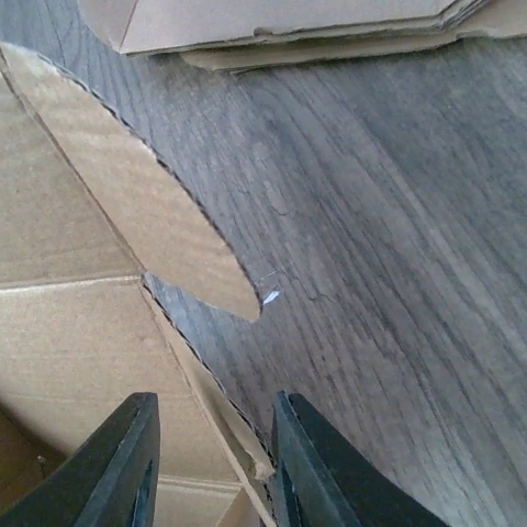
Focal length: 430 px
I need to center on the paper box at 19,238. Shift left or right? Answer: That's left.
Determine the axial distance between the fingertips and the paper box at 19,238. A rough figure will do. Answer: About 1 in.
